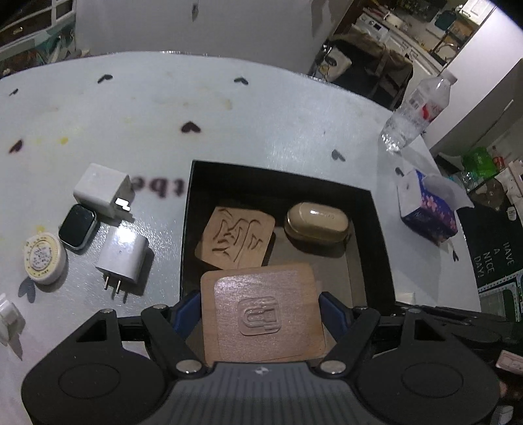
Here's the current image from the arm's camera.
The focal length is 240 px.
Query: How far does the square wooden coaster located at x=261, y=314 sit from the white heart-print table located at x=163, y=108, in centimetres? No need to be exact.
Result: roughly 32 centimetres
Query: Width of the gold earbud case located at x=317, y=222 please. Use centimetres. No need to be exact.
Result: roughly 4 centimetres
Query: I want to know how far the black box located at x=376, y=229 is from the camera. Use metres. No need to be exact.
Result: roughly 0.24 metres
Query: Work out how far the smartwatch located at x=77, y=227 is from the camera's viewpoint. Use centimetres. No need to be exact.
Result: roughly 19 centimetres
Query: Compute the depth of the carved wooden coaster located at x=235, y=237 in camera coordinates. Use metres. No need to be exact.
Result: roughly 0.23 metres
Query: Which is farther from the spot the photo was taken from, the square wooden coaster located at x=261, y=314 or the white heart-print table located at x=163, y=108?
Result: the white heart-print table
